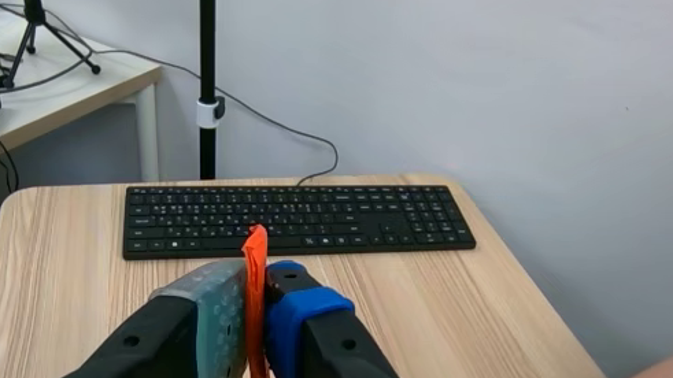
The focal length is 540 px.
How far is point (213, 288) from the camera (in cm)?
10.7
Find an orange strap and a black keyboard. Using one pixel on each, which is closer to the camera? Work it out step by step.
Orange strap: pixel (252, 334), depth ~ 12.4 cm
Black keyboard: pixel (180, 221), depth ~ 61.0 cm
Compare the depths: 12.4 < 61.0
Answer: orange strap
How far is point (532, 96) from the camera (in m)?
0.665
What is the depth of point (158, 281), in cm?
56.0
